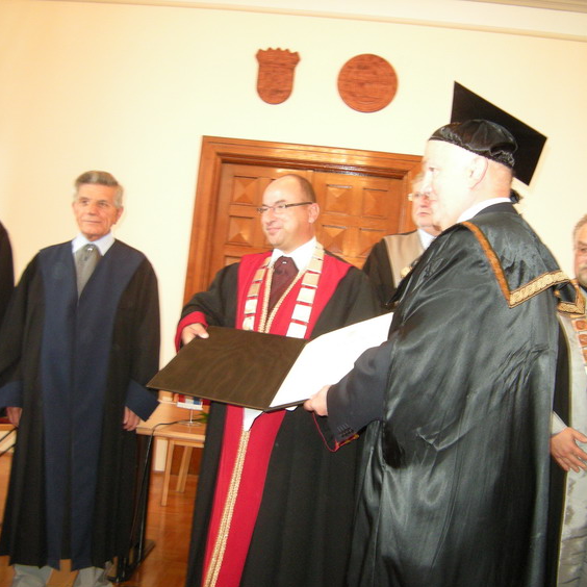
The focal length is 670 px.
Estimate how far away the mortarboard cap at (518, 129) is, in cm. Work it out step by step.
Edges: (451, 105), (539, 161)
True span ≈ 25.0 cm
Span in the image = √((539 - 451)² + (161 - 105)²) = 104 px
Distance from the camera = focal length · true span / span in the image = 670 · 25.0 / 104 = 161.1 cm
